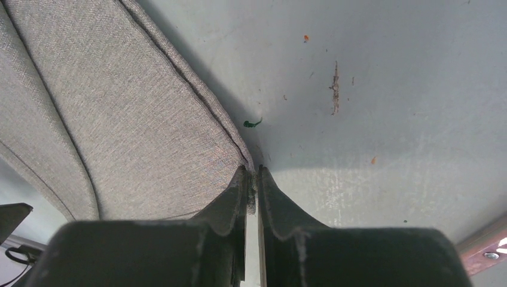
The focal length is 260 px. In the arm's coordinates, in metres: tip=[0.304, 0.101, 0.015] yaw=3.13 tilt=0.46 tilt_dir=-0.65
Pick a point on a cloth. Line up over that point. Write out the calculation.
Cloth: at (120, 139)
Where the gripper would land: (258, 163)
Error right in the image ≈ -0.108 m
Error up in the image ≈ -0.008 m, after correcting for the viewing angle (in raw pixels, the point is above the landing spot)
Image right, in the arm's axes = (cos(yaw), sin(yaw)) = (cos(3.13), sin(3.13)) = (-1.000, 0.012)
Image up, in the arm's axes = (-sin(yaw), cos(yaw)) = (-0.012, -1.000)
Move = error right * image right + error up * image up = -0.108 * (-1.000, 0.012) + (-0.008) * (-0.012, -1.000) = (0.108, 0.007) m
Target = tip + move = (0.304, 0.101) + (0.108, 0.007) = (0.412, 0.108) m
Distance to move = sqrt(0.108^2 + 0.007^2) = 0.108 m
Lined up already (within 0.02 m)? 0.108 >= 0.02, so no
